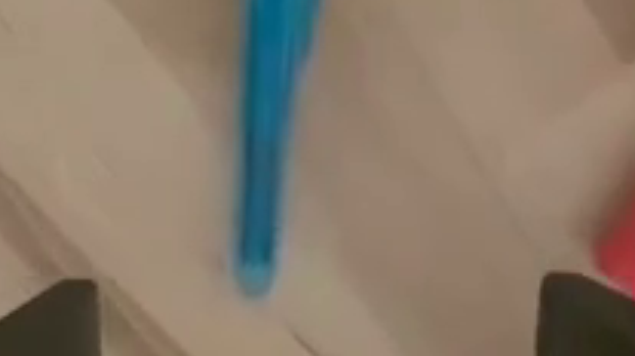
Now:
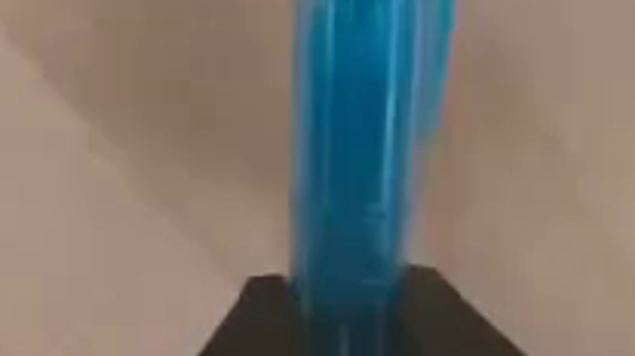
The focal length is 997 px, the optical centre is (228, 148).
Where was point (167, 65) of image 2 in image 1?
[191, 11]
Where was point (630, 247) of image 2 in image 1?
[463, 124]
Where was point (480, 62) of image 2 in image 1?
[372, 11]
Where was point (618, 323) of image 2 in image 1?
[457, 172]
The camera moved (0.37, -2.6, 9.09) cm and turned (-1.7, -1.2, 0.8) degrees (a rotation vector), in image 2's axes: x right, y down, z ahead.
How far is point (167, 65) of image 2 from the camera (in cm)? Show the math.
In image 1: (191, 11)
Lens distortion: small
Without the rotation = (191, 11) rotated by (1.7, 1.2, -0.8) degrees = (210, -19)
Parallax in y = -19 − 65 = -84 px
Pixels from centre = -19 − 148 = -167 px
Depth = (focal length × move down − pixels from centre × move ahead) ÷ parallax = (997 × (-2.6) − (-167) × 9.09) ÷ (-84) = (-2592.2 − (-1518.03)) ÷ (-84) = -1074.17 ÷ (-84) = 12.8 cm
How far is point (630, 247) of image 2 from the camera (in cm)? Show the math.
In image 1: (463, 124)
Lens distortion: small
Without the rotation = (463, 124) rotated by (1.7, 1.2, -0.8) degrees = (485, 91)
Parallax in y = 91 − 247 = -156 px
Pixels from centre = 91 − 148 = -57 px
Depth = (focal length × move down − pixels from centre × move ahead) ÷ parallax = (997 × (-2.6) − (-57) × 9.09) ÷ (-156) = (-2592.2 − (-518.13)) ÷ (-156) = -2074.07 ÷ (-156) = 13.3 cm
